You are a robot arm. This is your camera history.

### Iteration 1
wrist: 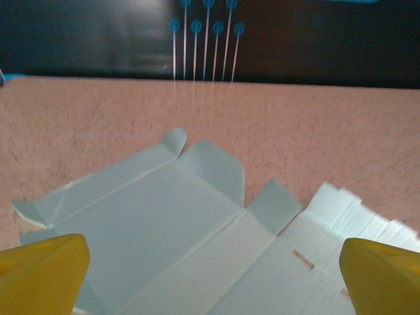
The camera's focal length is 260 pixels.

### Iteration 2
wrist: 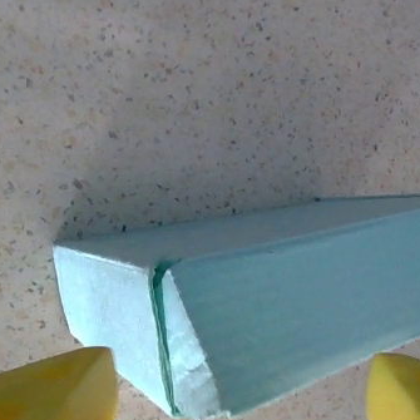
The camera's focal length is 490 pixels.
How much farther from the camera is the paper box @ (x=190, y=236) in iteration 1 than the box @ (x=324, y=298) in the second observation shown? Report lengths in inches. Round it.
4 in

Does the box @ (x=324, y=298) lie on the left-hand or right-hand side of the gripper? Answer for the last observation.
Right

